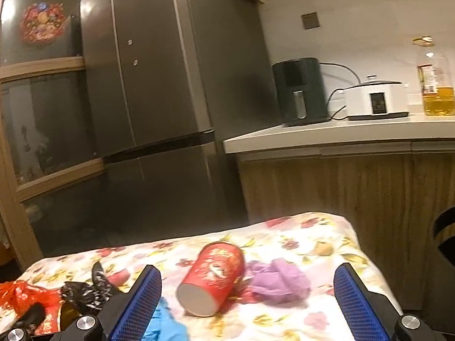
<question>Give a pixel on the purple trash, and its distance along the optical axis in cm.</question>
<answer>(280, 279), 30.8 cm</answer>
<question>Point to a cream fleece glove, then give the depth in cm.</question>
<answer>not in the image</answer>
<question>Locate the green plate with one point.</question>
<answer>not in the image</answer>
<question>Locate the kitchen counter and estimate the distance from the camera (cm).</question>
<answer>(376, 127), 69.6 cm</answer>
